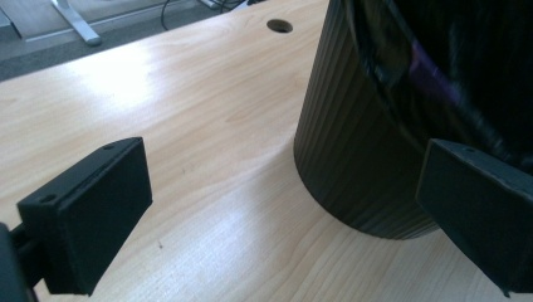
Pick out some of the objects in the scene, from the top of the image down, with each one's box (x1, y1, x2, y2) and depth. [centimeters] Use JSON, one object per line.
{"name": "black trash can", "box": [294, 0, 437, 239], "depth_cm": 21.9}
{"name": "black plastic bag", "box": [344, 0, 533, 175], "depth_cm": 13.2}

